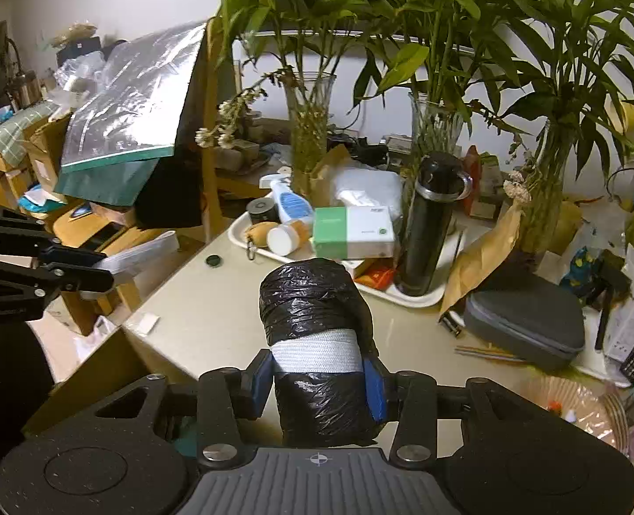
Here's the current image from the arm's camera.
Depth-wise, the black bag roll @ <318, 325> or the tabletop @ <199, 308>: which comes first?
A: the tabletop B: the black bag roll
Answer: B
Determine the distance from the black bag roll @ <318, 325> to pixel <539, 153>.
A: 13.0 inches B: 7.6 inches C: 22.3 inches
Answer: C
Which is further off, pixel <305, 4> or pixel <171, 90>?
A: pixel <305, 4> B: pixel <171, 90>
Answer: B
How far back from the lens is pixel <267, 70>?
A: 30.8 inches B: 46.6 inches C: 70.5 inches
Answer: B
Pick the nearer of pixel <395, 94> and pixel <539, 153>.
A: pixel <395, 94> B: pixel <539, 153>
Answer: B
Who's closer to the camera, pixel <462, 254> or pixel <184, 266>?
A: pixel <184, 266> B: pixel <462, 254>
Answer: B
Between pixel <462, 254> and the tabletop @ <199, 308>, what's the distance?
A: 5.7 inches B: 12.3 inches C: 8.4 inches D: 18.0 inches
Answer: D
